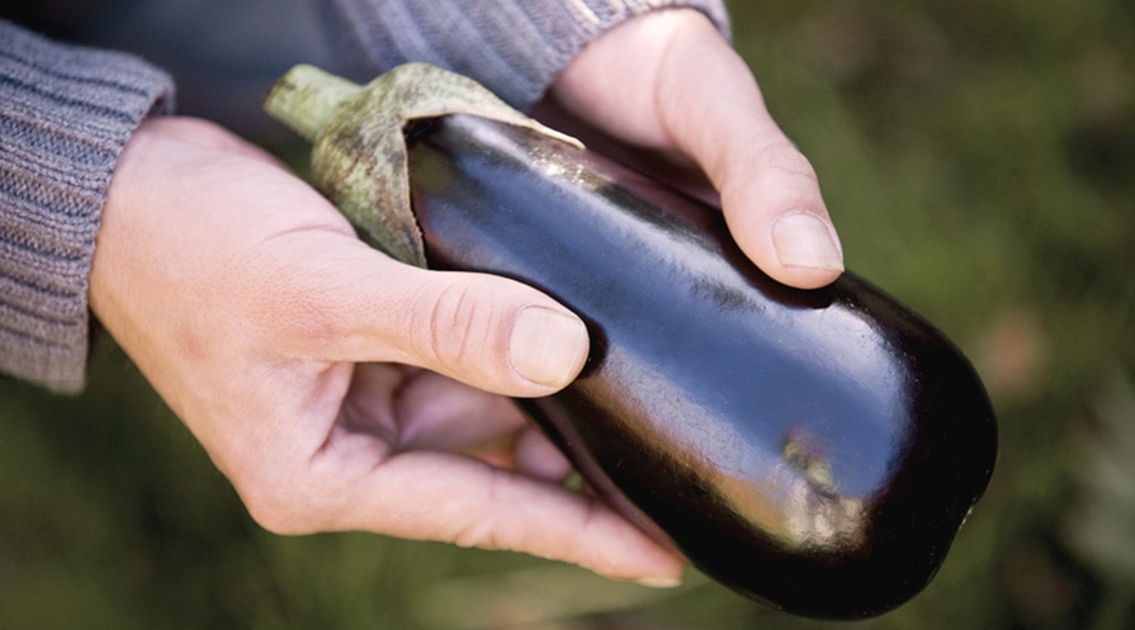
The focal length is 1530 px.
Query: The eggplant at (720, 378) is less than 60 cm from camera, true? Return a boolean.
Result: true
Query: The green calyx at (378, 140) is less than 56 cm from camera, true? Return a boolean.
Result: true
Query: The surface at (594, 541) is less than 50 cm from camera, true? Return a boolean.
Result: true
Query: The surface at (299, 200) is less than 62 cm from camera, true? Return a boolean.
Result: true
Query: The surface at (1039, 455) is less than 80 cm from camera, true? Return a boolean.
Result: true
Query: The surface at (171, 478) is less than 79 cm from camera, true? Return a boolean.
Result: true
